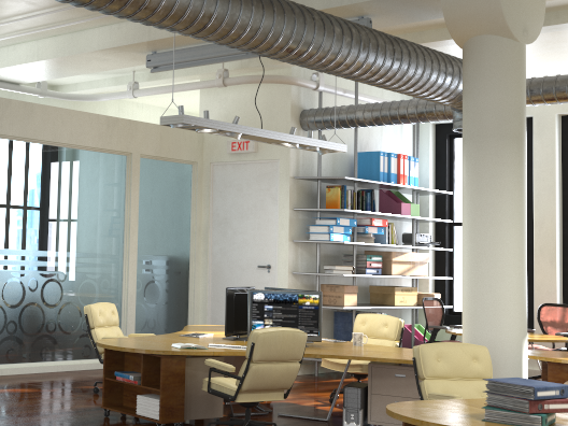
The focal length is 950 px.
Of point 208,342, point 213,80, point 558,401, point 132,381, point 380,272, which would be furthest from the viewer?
point 380,272

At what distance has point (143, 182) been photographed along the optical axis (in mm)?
13933

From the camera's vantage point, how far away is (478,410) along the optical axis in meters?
6.52

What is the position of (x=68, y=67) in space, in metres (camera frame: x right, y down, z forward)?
(-2.87, -2.00, 12.92)

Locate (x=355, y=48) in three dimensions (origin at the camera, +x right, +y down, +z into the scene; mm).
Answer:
(616, -1474, 9055)

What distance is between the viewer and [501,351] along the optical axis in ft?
30.6

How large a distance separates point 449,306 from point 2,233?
767 cm

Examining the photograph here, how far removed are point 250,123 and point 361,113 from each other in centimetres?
167

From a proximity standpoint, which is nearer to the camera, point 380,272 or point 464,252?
point 464,252

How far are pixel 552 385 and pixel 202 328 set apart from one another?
6.10m

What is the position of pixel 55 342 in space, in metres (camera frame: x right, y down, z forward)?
(-2.94, 1.74, 12.47)

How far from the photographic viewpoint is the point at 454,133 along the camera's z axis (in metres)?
17.1

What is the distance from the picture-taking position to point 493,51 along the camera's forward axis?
372 inches

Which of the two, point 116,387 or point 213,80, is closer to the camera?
point 116,387

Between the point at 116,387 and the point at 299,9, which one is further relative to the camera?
the point at 116,387

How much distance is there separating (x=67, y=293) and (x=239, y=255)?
2902mm

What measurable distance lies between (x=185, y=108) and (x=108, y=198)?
5.69 metres

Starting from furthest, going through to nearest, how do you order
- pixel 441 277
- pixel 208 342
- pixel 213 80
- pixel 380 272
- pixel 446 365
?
pixel 441 277, pixel 380 272, pixel 213 80, pixel 208 342, pixel 446 365

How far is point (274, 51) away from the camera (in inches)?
327

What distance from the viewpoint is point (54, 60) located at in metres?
12.5

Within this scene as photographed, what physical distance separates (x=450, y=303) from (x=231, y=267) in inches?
166

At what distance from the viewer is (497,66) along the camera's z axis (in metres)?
9.44

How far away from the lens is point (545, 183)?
16.1 meters
